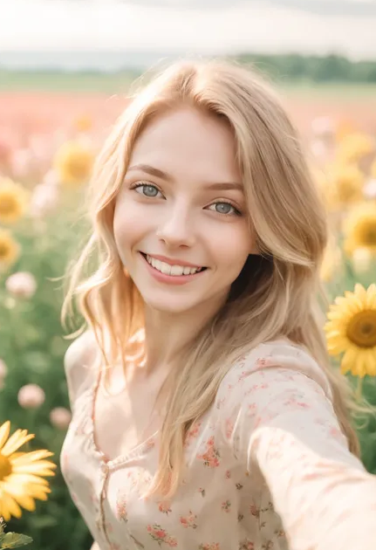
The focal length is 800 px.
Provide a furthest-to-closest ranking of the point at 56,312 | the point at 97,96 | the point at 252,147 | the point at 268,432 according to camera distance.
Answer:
1. the point at 97,96
2. the point at 56,312
3. the point at 252,147
4. the point at 268,432

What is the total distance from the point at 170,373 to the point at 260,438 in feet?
1.43

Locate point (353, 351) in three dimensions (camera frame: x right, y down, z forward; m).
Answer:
(0.30, 0.14, 1.43)

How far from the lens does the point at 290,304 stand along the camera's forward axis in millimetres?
1247

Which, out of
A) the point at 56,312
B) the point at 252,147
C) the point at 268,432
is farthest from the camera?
the point at 56,312

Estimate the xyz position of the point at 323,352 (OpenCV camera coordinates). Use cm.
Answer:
(23, 13, 135)

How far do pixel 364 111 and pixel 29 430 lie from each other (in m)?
1.96

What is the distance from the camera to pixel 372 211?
2.15 m

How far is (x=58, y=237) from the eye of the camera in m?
2.62

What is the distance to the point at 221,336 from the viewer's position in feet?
3.99

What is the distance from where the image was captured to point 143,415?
4.25 feet

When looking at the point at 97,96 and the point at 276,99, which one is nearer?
the point at 276,99

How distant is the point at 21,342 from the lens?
218cm

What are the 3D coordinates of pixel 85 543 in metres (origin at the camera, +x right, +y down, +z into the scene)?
(-0.25, 0.64, 1.93)

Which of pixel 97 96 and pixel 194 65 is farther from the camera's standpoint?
pixel 97 96

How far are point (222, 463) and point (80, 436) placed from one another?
0.37m

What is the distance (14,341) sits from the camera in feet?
7.24

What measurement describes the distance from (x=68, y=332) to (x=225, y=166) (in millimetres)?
1255

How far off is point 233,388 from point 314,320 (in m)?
0.34

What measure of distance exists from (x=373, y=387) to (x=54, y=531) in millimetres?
855

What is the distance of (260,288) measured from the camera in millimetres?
1265

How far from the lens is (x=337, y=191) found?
239cm

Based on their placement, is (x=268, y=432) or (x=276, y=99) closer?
(x=268, y=432)
